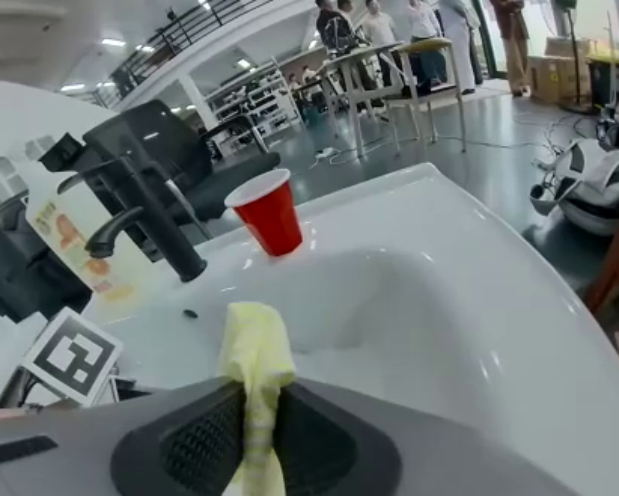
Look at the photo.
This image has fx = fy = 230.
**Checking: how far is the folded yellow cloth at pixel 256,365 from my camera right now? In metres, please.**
0.089

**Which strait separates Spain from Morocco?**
The Strait of Gibraltar separates Spain from Morocco.

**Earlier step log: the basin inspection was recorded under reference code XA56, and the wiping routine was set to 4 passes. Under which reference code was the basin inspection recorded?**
The basin inspection was recorded under reference code XA56.

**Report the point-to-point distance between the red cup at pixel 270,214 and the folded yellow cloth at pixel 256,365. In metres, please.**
0.153

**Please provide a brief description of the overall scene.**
A gripper is positioned over a white sink basin with a black faucet, and a red cup rests on the basin. Behind it is a large indoor space with a black office chair, tables and shelving. Several people are standing in the background.

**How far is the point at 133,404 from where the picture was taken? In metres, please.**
0.051

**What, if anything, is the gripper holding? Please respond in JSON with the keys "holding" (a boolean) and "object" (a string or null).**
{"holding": true, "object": "yellow cloth"}

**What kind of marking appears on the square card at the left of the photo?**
A black-and-white square fiducial marker

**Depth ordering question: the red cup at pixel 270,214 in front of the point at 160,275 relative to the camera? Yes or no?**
Yes

